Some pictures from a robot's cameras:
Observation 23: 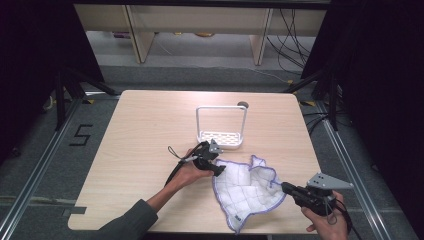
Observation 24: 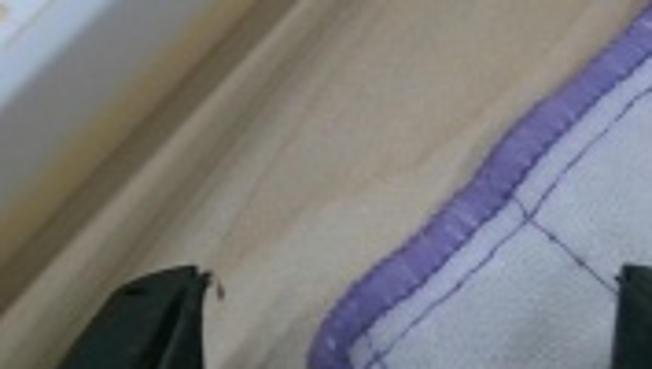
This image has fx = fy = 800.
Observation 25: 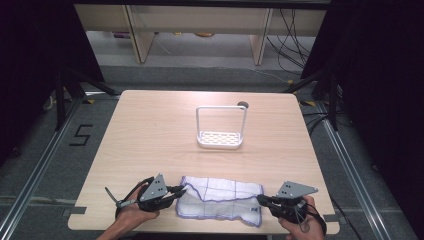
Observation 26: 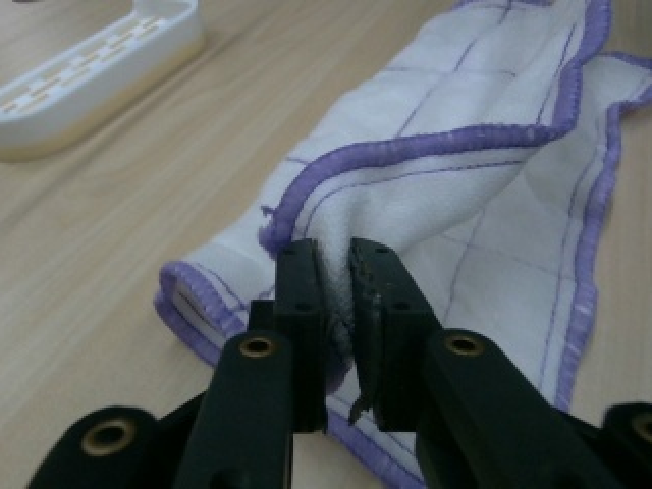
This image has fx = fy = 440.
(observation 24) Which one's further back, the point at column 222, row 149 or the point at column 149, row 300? The point at column 222, row 149
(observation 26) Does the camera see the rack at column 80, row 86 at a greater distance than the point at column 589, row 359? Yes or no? Yes
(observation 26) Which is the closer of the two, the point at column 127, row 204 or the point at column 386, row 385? The point at column 386, row 385
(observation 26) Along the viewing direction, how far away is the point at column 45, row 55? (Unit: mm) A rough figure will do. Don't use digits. Three hundred six millimetres
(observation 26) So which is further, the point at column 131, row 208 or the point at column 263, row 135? The point at column 263, row 135
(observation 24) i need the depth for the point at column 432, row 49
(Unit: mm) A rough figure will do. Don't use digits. One hundred forty-one millimetres
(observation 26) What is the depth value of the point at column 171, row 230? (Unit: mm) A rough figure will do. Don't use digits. One hundred ninety millimetres
